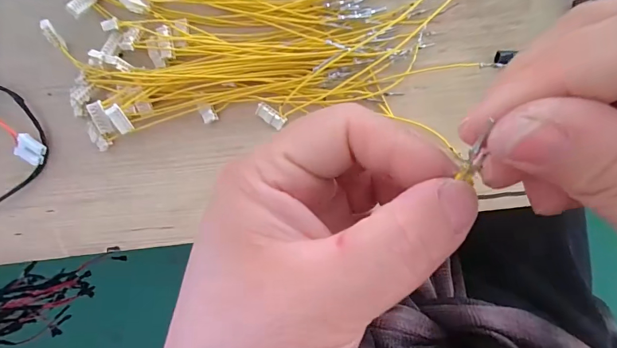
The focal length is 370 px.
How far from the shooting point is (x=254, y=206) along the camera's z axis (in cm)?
10.5

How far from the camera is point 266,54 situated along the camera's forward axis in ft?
0.754

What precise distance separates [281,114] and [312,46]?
0.151 ft

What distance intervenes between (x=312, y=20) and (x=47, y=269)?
0.428m

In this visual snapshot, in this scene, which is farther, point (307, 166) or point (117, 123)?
point (117, 123)

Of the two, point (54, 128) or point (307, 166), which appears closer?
point (307, 166)

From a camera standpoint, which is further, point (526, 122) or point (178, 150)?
point (178, 150)

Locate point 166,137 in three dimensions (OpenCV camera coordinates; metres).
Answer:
(-0.097, -0.025, 0.255)

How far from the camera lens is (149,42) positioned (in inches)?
9.36

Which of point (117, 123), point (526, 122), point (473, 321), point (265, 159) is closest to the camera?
point (526, 122)

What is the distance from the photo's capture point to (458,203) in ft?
0.326

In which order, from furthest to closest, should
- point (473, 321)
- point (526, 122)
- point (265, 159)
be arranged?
point (473, 321) → point (265, 159) → point (526, 122)

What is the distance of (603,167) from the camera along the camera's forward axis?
0.080 meters

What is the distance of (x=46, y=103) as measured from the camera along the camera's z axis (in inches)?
9.91

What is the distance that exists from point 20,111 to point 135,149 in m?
0.079

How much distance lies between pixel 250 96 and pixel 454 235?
0.171 m

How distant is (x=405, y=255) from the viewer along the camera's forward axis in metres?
0.087

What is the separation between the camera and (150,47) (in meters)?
0.239

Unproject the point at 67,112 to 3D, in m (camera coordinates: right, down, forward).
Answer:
(-0.162, -0.041, 0.250)

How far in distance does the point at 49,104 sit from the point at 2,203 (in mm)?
72

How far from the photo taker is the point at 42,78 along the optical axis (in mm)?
253

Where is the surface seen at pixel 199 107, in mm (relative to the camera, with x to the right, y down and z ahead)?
(-70, -43, 241)

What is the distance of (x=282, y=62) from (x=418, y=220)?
0.169 meters
